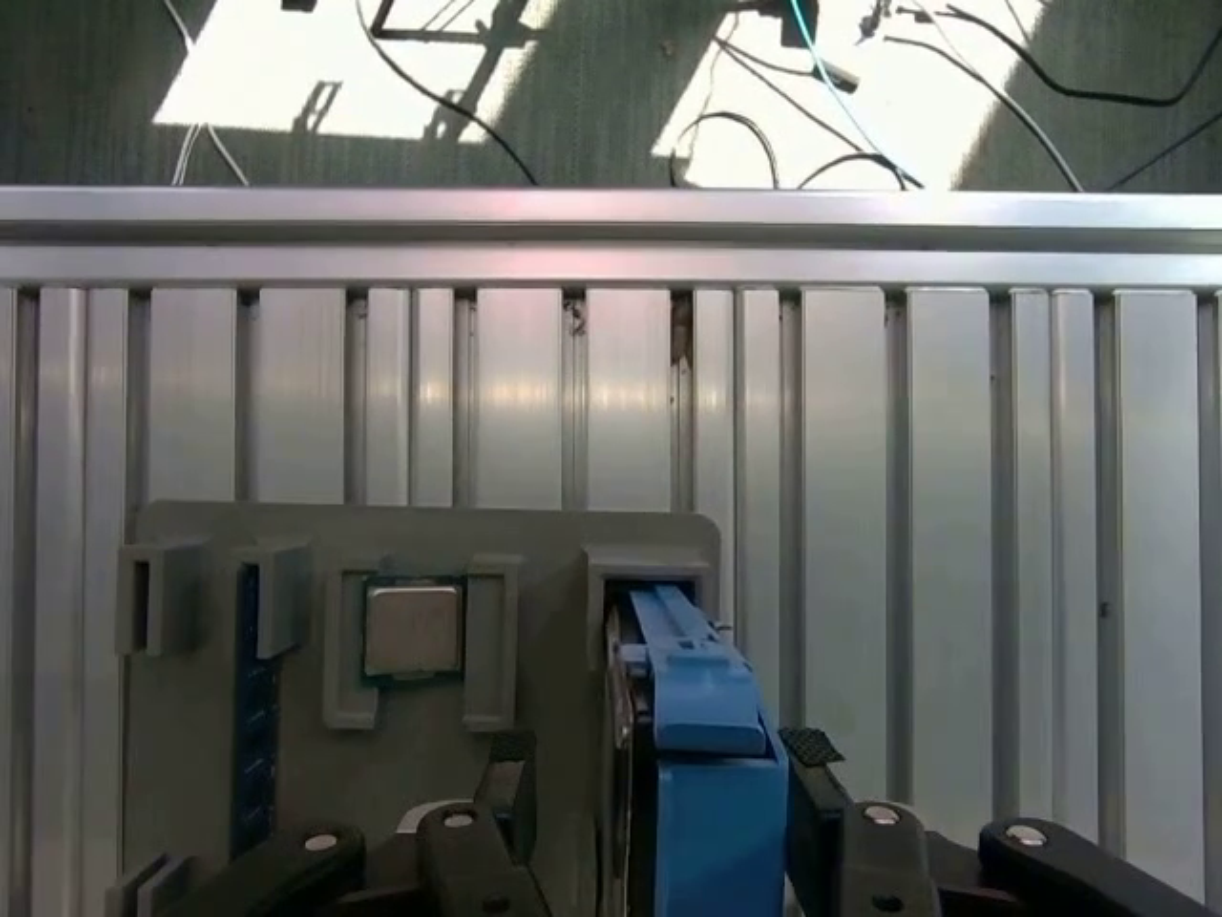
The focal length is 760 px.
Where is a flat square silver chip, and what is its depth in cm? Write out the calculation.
Position in the image: (411, 631)
Opposite edges: (365, 631), (461, 631)
Size in the image = 461 - 365 = 96 px
True size ≈ 3.2 cm
Depth = focal length × true size / size in the image = 760 × 3.2 / 96 = 25.3 cm
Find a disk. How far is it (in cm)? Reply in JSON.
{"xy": [699, 705], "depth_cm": 12.2}
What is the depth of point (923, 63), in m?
1.144
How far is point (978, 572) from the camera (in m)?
0.281
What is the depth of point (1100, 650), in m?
0.283
